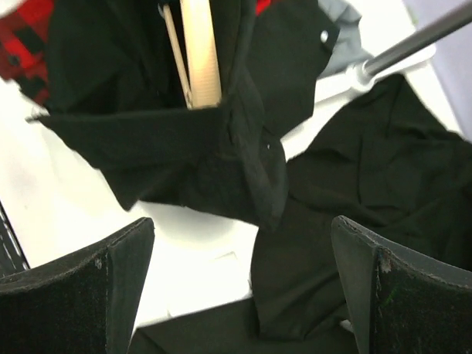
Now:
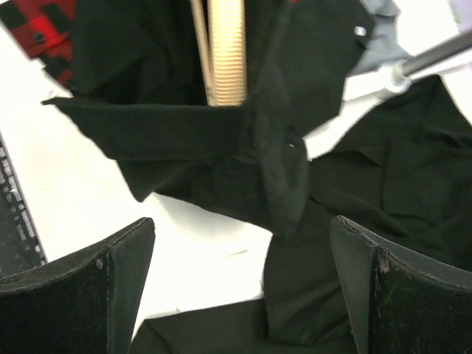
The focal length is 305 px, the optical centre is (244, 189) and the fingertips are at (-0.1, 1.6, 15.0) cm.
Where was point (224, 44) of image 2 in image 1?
[198, 52]
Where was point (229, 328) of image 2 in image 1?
[221, 329]
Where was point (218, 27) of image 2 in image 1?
[190, 38]
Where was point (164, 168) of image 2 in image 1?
[148, 173]
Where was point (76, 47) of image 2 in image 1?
[51, 67]
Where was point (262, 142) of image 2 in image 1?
[241, 139]
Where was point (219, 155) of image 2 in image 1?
[202, 154]
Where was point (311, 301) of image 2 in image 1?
[299, 296]
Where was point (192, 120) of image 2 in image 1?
[174, 122]
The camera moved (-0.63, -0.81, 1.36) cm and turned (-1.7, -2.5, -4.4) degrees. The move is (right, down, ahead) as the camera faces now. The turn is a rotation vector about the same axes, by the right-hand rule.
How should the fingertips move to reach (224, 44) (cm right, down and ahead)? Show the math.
Match in image 1: (198, 52)
Lens distortion: small
With the camera's turn undone = (198, 52) rotated by (1.7, 2.5, 4.4) degrees = (222, 39)
Parallax in y = 39 − 44 = -5 px, too small to triangulate
Depth by eye ≈ 13.5 cm
Right of the camera = (x − centre x) × depth ÷ focal length = (224 − 244) × 13.5 ÷ 305 = -0.9 cm
Down from the camera = (y − centre y) × depth ÷ focal length = (44 − 189) × 13.5 ÷ 305 = -6.4 cm
Offset = (right, down, depth) − fingertips = (-0.9, -6.4, 13.5) − (-0.1, 1.6, 15.0) = (-0.8, -8.0, -1.5) cm
Between the fingers? no
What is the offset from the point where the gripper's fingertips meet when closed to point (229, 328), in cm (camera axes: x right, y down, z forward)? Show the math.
Match in image 1: (221, 329)
Lens distortion: small
With the camera's turn undone = (221, 329) rotated by (1.7, 2.5, 4.4) degrees = (224, 316)
Parallax in y = 316 − 328 = -12 px
Pixels from centre = 316 − 189 = 127 px
Depth = (focal length × move down − pixels from centre × move ahead) ÷ parallax = (305 × (-0.81) − 127 × 1.36) ÷ (-12) = (-247.05 − 172.72) ÷ (-12) = -419.77 ÷ (-12) = 35.0 cm
Right of the camera = (x − centre x) × depth ÷ focal length = (229 − 244) × 35.0 ÷ 305 = -1.7 cm
Down from the camera = (y − centre y) × depth ÷ focal length = (328 − 189) × 35.0 ÷ 305 = 16.0 cm
Offset = (right, down, depth) − fingertips = (-1.7, 16.0, 35.0) − (-0.1, 1.6, 15.0) = (-1.6, 14.4, 20.0) cm
Between the fingers? no
